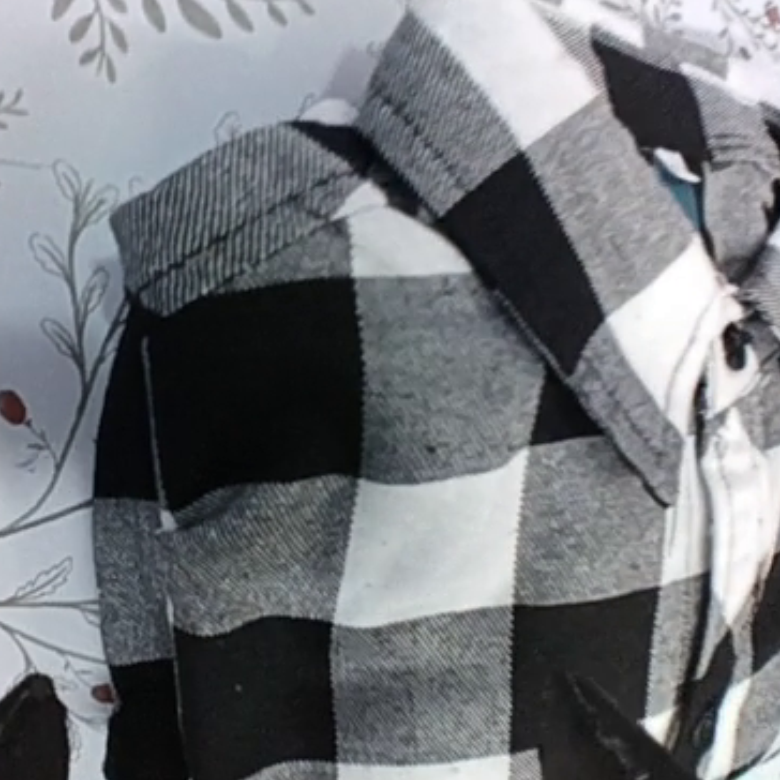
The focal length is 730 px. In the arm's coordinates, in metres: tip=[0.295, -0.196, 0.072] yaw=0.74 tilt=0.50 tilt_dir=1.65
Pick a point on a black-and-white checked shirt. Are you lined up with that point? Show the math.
Black-and-white checked shirt: pixel (489, 393)
Going straight down, the gripper lands at: (245, 619)
Offset right in the image ≈ 0.041 m
Offset up in the image ≈ 0.042 m
Image right, in the arm's axes = (cos(yaw), sin(yaw)) = (cos(0.74), sin(0.74)) = (0.738, 0.674)
Image up, in the arm's axes = (-sin(yaw), cos(yaw)) = (-0.674, 0.738)
Move = offset right * image right + offset up * image up = 0.041 * (0.738, 0.674) + 0.042 * (-0.674, 0.738) = (0.002, 0.059) m
Goal = tip + move = (0.295, -0.196) + (0.002, 0.059) = (0.297, -0.137) m
Length of the move = sqrt(0.002^2 + 0.059^2) = 0.059 m
Lined up (within 0.02 m)? 0.059 >= 0.02, so no
